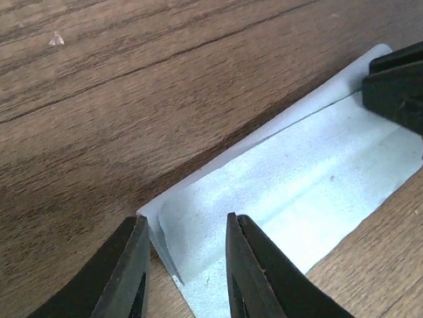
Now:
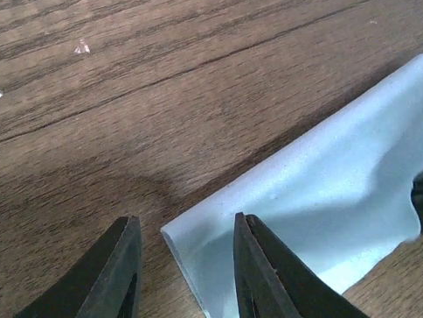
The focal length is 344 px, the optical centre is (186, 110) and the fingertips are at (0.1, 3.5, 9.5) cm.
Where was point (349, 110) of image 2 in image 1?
[313, 97]
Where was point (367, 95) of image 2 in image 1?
[330, 82]
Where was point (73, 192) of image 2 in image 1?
[50, 179]
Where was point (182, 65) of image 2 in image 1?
[154, 56]
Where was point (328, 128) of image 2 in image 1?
[294, 114]
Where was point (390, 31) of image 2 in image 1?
[351, 24]
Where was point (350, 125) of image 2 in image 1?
[314, 110]
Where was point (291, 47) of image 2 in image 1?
[258, 39]
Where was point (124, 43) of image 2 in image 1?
[98, 35]
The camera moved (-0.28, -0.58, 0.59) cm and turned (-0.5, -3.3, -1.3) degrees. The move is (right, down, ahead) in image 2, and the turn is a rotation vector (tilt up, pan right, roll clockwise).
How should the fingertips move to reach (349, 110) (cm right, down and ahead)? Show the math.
Match in image 1: (313, 97)
Lens distortion: small
Corrected for the turn = (313, 97) rotated by (0.5, 3.3, 1.3) degrees = (336, 97)
Shift in x = 336 - 349 = -13 px
Pixels from centre = 336 - 186 = 150 px
Depth = (focal length * move right - pixels from centre * move ahead) / shift = (344 * (-0.28) - 150 * 0.59) / (-13) = (-96.32 - 88.5) / (-13) = -184.82 / (-13) = 14.2 cm
Right of the camera = (x - centre x) * depth / focal length = (349 - 186) * 14.2 / 344 = 6.7 cm
Down from the camera = (y - centre y) * depth / focal length = (110 - 110) * 14.2 / 344 = 0.0 cm
Offset = (right, down, depth) - fingertips = (6.7, 0.0, 14.2) - (0.1, 3.5, 9.5) = (6.6, -3.5, 4.7) cm
Would the fingertips close on that exact spot? no
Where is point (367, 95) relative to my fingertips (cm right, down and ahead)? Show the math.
Match in image 1: (330, 82)
Lens distortion: small
Corrected for the turn = (330, 82) rotated by (0.5, 3.3, 1.3) degrees = (355, 82)
Shift in y = 82 - 95 = -13 px
Pixels from centre = 82 - 110 = -28 px
Depth = (focal length * move down - pixels from centre * move ahead) / shift = (344 * (-0.58) - (-28) * 0.59) / (-13) = (-199.52 - (-16.52)) / (-13) = -183 / (-13) = 14.1 cm
Right of the camera ~ 7.5 cm
Down from the camera ~ -0.7 cm
Offset = (right, down, depth) - fingertips = (7.5, -0.7, 14.1) - (0.1, 3.5, 9.5) = (7.4, -4.2, 4.6) cm
Would the fingertips close on that exact spot? no
